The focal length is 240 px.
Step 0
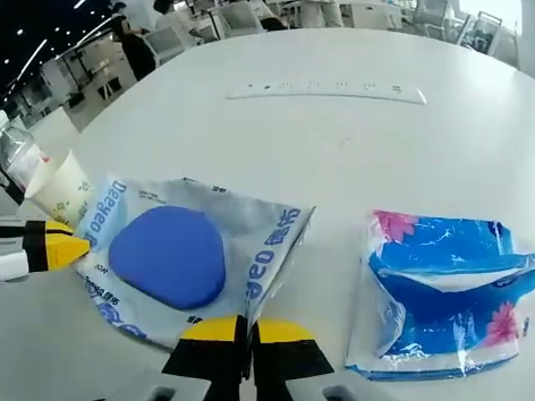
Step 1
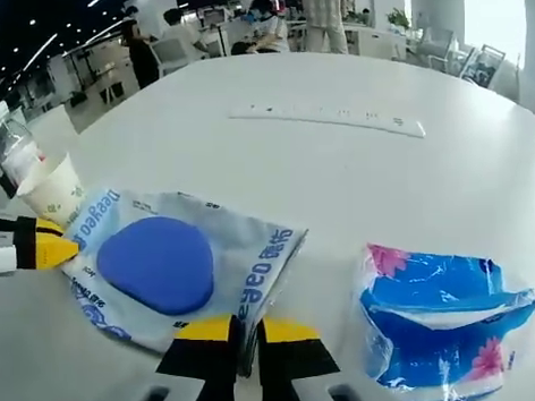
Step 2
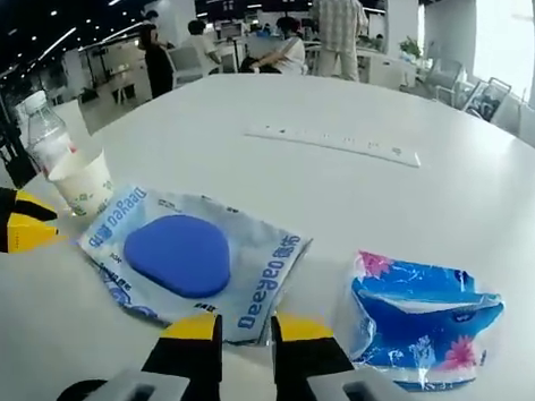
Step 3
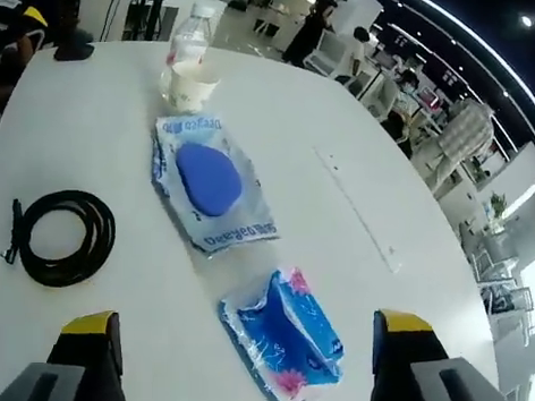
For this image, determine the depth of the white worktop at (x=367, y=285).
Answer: 32.9 centimetres
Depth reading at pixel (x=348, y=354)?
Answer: 24.5 centimetres
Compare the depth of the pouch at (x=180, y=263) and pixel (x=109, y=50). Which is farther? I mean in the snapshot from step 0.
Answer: pixel (x=109, y=50)
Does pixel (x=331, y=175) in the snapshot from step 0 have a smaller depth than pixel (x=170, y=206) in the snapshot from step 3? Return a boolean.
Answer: true
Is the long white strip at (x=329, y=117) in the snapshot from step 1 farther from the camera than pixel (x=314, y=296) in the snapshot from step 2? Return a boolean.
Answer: true
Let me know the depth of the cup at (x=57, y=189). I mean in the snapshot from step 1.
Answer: 16.0 centimetres
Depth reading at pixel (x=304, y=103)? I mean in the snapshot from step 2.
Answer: 53.5 centimetres
